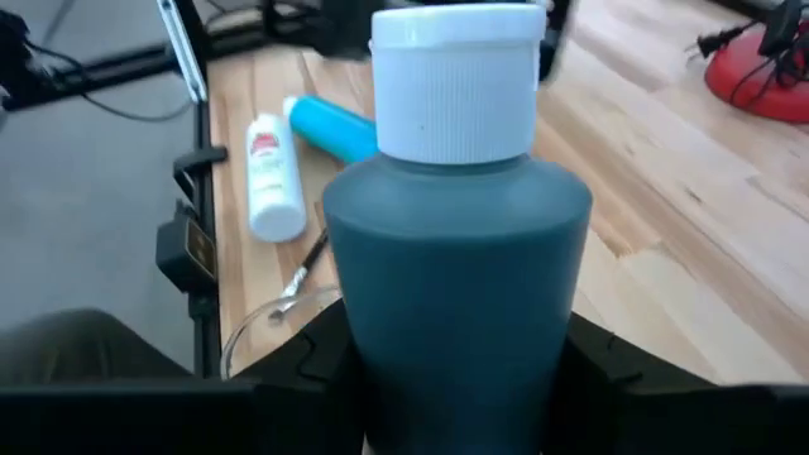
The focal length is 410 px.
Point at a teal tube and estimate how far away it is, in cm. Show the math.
Pixel: (335, 130)
Opposite edges: (321, 147), (339, 106)
Size in the image = √((339 - 321)² + (147 - 106)²) = 45 px
Actual size ≈ 4.6 cm
Depth = focal length × actual size / size in the image = 410 × 4.6 / 45 = 41.9 cm
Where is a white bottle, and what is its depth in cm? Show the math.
Pixel: (276, 206)
Opposite edges: (246, 180), (298, 175)
Size in the image = √((298 - 246)² + (180 - 175)²) = 52 px
Actual size ≈ 4.6 cm
Depth = focal length × actual size / size in the image = 410 × 4.6 / 52 = 36.3 cm
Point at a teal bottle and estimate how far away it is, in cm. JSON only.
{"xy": [459, 215], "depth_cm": 6.0}
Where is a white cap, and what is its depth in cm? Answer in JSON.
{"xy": [453, 51], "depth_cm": 5.8}
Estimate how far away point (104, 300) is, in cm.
140.4
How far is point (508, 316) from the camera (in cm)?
6.3
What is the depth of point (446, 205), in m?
0.06
